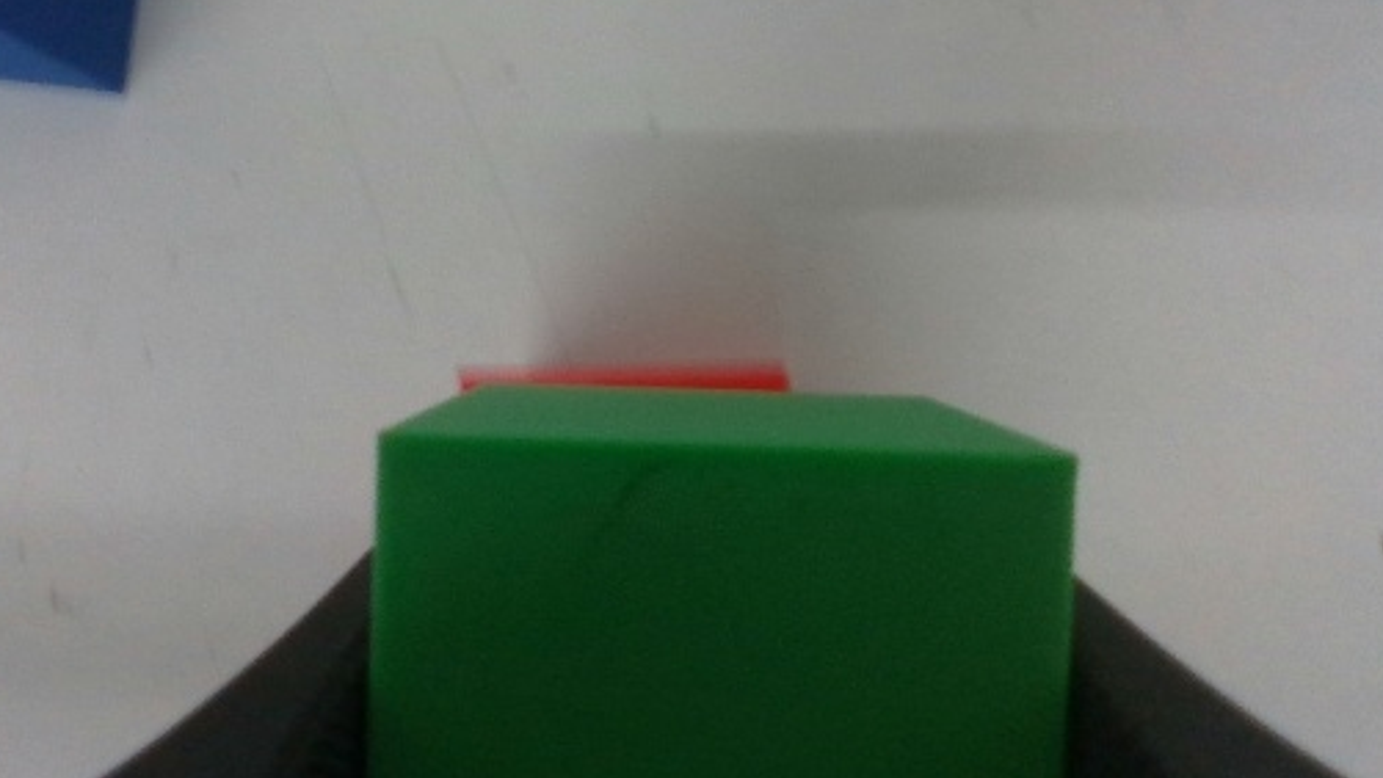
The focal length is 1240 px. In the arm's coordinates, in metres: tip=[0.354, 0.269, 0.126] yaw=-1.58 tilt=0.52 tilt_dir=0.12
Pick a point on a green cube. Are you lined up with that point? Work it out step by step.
Green cube: at (727, 589)
Spot straight below the gripper: (685, 668)
Offset right in the picture ≈ 0.004 m
Offset up in the picture ≈ 0.008 m
Picture right, in the arm's axes = (cos(yaw), sin(yaw)) = (cos(-1.58), sin(-1.58)) = (-0.009, -1.000)
Picture up, in the arm's axes = (-sin(yaw), cos(yaw)) = (1.000, -0.009)
Move = offset right * picture right + offset up * picture up = 0.004 * (-0.009, -1.000) + 0.008 * (1.000, -0.009) = (0.008, -0.004) m
New position = tip + move = (0.354, 0.269) + (0.008, -0.004) = (0.362, 0.265) m
Length of the move = sqrt(0.008^2 + (-0.004)^2) = 0.009 m
Lined up (within 0.02 m)? 0.009 < 0.02, so yes
